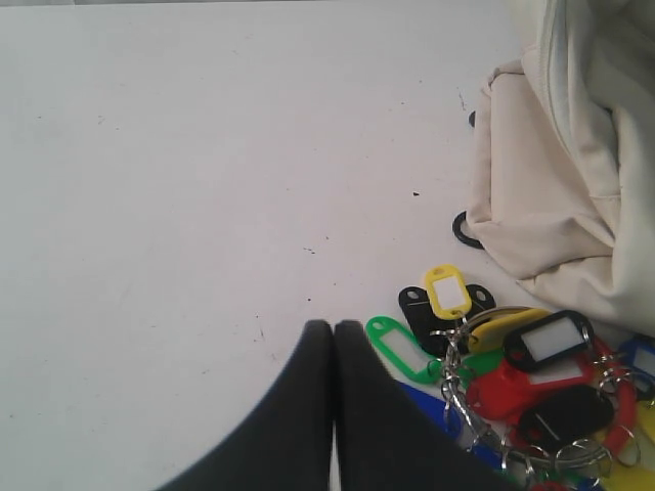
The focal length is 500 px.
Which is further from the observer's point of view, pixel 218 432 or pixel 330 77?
pixel 330 77

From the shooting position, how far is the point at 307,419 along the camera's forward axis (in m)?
0.08

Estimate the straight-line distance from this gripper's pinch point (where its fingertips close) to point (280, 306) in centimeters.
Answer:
16.9

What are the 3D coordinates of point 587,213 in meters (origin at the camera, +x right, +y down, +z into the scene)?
(0.131, -0.005, 0.254)

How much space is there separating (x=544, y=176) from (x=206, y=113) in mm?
290

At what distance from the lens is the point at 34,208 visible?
13.99 inches

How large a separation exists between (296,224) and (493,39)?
0.35 meters

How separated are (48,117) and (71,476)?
13.06 inches

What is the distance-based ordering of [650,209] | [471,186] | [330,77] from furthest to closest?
[330,77], [471,186], [650,209]

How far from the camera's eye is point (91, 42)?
56.3 centimetres

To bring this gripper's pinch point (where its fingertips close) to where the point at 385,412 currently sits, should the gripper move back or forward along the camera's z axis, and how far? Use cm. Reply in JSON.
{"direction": "back", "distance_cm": 4.1}

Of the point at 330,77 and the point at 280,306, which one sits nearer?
the point at 280,306

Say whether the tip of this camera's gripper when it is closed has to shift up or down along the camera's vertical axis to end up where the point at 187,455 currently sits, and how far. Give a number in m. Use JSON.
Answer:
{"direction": "down", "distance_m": 0.072}

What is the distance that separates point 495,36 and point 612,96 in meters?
0.33

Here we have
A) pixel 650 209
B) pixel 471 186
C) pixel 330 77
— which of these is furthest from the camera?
pixel 330 77

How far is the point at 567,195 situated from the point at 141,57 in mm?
445

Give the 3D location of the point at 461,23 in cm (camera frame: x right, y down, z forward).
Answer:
(15.4, -22.7, 57.8)

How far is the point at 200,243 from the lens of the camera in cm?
32.5

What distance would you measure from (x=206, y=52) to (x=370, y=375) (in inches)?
20.27

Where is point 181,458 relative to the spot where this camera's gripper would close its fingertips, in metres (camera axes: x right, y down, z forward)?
(-0.065, 0.073, 0.106)

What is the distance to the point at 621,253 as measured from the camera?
0.23 meters

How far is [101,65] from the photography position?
52.1cm

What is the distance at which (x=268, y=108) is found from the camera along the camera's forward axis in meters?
0.45

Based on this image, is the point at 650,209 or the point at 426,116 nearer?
the point at 650,209

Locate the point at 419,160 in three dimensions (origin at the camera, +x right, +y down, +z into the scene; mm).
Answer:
(72, -48, 388)

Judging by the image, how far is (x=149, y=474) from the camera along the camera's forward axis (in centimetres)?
22.1

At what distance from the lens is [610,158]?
241mm
